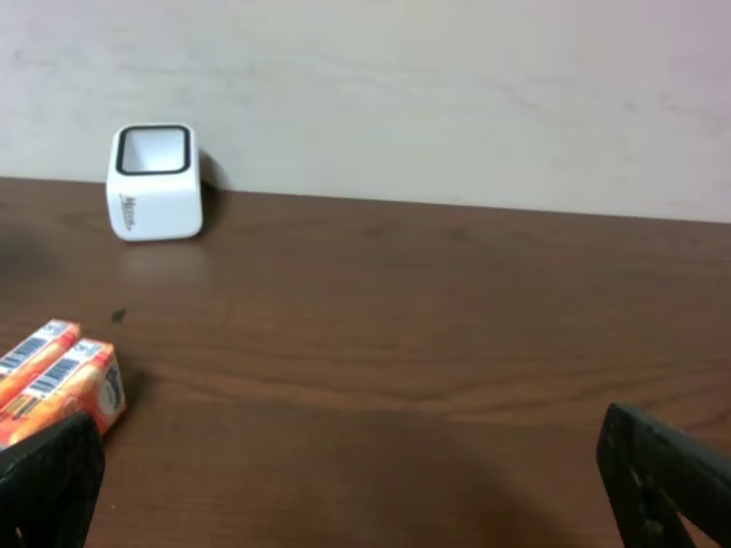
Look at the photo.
depth from camera for the spot at pixel (17, 206)
Options: 28.0 cm | 53.6 cm
53.6 cm
How far is the spot at pixel (92, 116) from where the picture was taken?
Options: 107.3 cm | 203.7 cm | 56.5 cm
56.5 cm
Determine whether the spot at pixel (491, 172) is positioned farther from the camera than the spot at pixel (611, 302).
Options: Yes | No
Yes
What distance separates the spot at pixel (507, 44) from the camera?
Options: 52.7 cm | 179.1 cm | 97.2 cm | 330.3 cm
52.7 cm
Compute the depth of the spot at pixel (252, 259) in camera coordinates.
Options: 18.5 cm | 47.3 cm | 75.7 cm | 29.6 cm
47.3 cm
